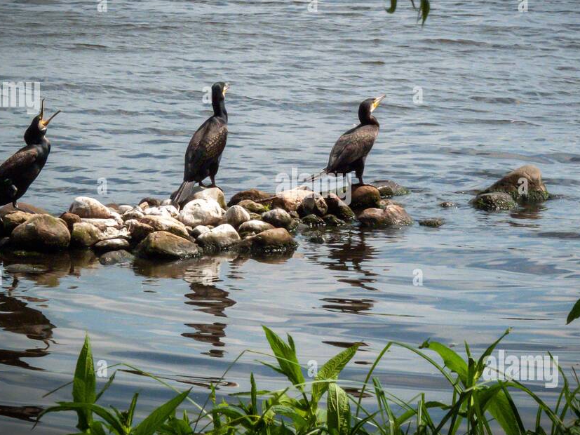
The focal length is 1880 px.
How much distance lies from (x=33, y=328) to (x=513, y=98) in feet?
64.0

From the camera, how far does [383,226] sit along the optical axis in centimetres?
1658

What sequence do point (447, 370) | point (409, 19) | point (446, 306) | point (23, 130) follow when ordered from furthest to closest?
point (409, 19) > point (23, 130) > point (446, 306) > point (447, 370)

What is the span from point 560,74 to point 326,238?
59.2 feet

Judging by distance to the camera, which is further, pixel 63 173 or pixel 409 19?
pixel 409 19

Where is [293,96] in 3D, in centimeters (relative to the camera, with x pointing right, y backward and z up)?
(5, -2886, 186)

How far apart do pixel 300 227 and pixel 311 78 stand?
15.2 metres

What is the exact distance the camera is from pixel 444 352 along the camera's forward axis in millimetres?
5241

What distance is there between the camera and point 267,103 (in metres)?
27.8

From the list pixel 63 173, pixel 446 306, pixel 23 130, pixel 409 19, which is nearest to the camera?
pixel 446 306

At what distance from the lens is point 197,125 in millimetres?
25144

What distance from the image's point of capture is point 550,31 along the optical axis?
133ft

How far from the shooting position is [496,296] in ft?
40.9

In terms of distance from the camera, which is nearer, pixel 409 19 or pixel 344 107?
pixel 344 107

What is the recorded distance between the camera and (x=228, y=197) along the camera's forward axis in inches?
727

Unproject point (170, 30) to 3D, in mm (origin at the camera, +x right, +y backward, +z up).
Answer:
(-2482, -39163, 3891)

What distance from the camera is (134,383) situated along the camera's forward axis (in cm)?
895

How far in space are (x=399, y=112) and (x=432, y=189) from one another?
813cm

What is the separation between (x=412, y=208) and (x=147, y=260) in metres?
4.49

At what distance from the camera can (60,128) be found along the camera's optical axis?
80.2 feet

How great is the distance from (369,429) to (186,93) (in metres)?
22.1

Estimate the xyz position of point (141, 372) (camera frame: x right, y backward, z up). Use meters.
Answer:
(-0.44, -5.56, -0.46)

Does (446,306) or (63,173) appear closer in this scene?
(446,306)
